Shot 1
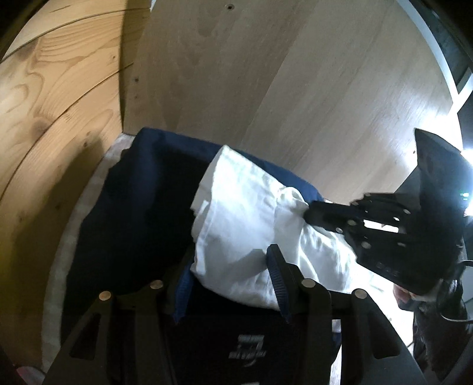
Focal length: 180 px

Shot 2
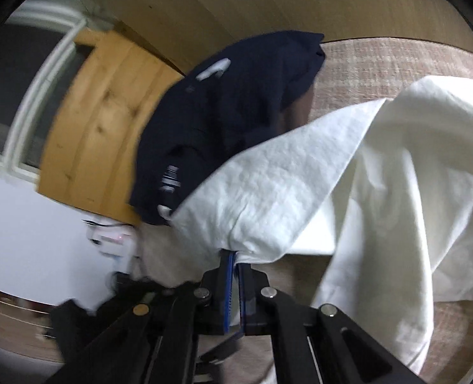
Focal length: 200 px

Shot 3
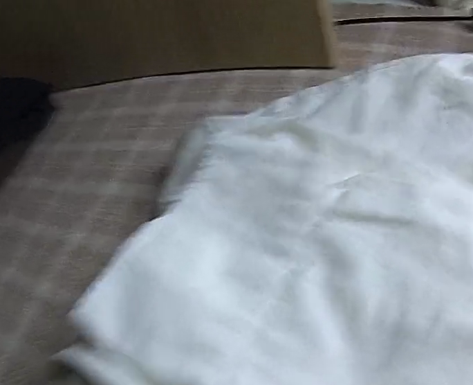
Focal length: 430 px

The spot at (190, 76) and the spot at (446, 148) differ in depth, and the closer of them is the spot at (446, 148).
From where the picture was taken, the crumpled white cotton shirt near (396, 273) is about 0.159 metres away.
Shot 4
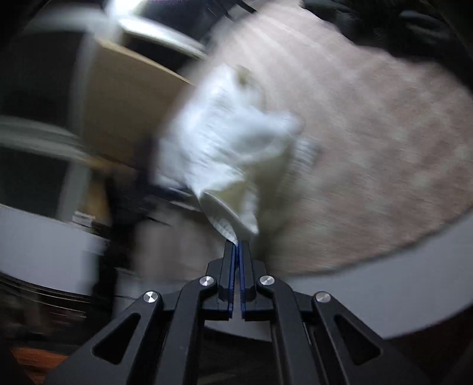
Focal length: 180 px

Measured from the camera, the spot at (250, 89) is 0.216 metres away.
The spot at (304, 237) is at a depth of 0.138 metres.
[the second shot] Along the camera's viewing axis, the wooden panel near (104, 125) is 0.308 metres out.
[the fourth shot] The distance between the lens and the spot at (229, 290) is 0.077 metres.
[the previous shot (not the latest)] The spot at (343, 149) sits 0.210 metres from the camera.
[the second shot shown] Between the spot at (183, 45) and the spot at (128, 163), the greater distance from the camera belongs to the spot at (128, 163).
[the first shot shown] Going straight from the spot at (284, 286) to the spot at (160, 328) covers 0.057 metres.
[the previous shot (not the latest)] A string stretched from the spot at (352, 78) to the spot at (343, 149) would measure 0.066 metres.
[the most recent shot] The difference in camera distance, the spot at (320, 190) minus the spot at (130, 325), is 0.083 metres.
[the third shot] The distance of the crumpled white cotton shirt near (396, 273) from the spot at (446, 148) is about 0.078 metres.
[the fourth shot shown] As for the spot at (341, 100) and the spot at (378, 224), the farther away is the spot at (341, 100).
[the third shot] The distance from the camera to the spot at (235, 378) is 0.137 metres.
